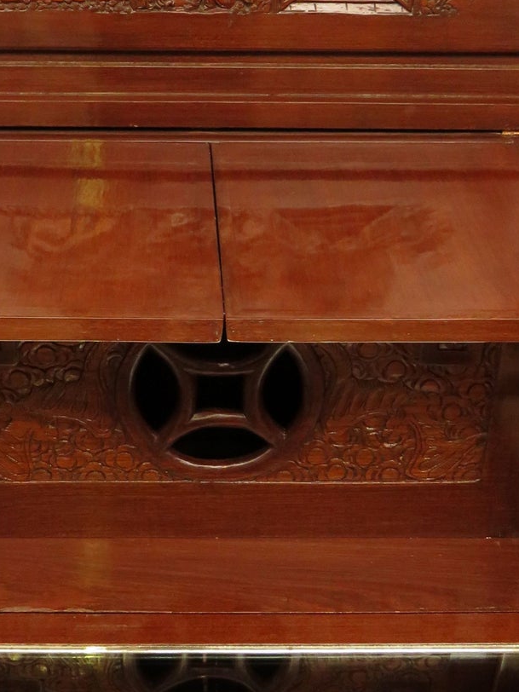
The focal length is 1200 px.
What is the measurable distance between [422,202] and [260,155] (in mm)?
187

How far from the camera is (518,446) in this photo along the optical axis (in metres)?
1.22

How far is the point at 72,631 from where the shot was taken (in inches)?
44.9

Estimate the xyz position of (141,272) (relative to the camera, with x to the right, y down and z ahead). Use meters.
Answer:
(-0.10, -0.06, 1.01)

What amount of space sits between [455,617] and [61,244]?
1.71 feet

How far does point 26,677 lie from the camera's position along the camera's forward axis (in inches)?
45.2

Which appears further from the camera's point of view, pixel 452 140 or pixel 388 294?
pixel 452 140

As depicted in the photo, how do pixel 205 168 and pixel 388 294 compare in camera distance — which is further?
pixel 205 168

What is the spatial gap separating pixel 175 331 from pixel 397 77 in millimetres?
492

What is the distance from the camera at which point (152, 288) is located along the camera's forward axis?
3.22ft

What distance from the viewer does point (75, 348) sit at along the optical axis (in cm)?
114

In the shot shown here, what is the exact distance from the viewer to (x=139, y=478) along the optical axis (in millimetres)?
1211

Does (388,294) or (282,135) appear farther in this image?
(282,135)

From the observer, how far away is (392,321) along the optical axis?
958 millimetres

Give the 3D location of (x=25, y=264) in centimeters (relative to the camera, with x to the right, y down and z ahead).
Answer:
(-20, -7, 102)

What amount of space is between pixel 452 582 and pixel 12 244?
1.80 ft

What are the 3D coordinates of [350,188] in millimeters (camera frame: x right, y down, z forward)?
(89, -154, 1175)

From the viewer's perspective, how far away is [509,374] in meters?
1.18

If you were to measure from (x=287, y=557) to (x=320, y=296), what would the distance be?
1.16 ft

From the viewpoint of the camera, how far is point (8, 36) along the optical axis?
1261 millimetres

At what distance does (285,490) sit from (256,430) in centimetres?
8
